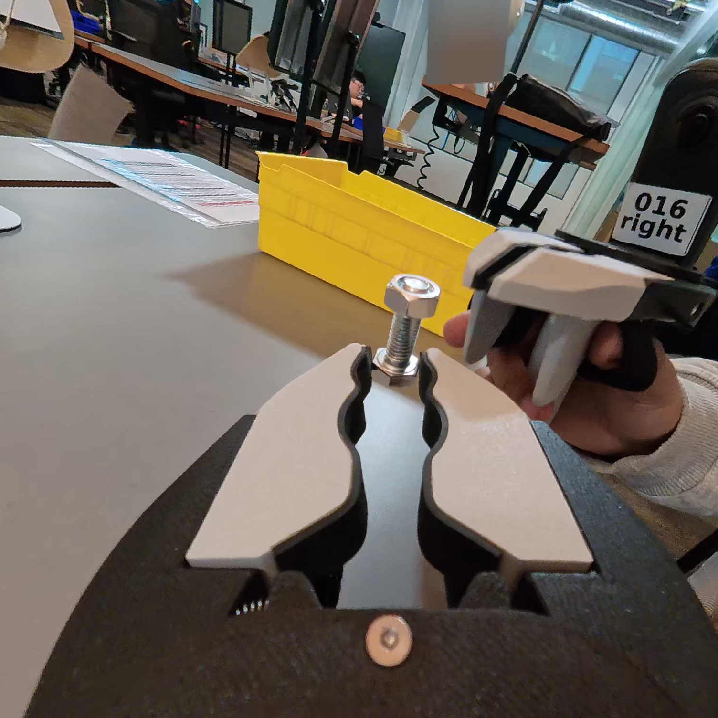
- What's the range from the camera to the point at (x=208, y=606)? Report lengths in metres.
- Depth: 0.058 metres.
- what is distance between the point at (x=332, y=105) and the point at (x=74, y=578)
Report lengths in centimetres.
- About 468.2 centimetres.
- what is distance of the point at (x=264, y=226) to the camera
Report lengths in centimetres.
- 46.0 centimetres from the camera.
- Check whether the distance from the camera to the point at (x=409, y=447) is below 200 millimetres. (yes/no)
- no
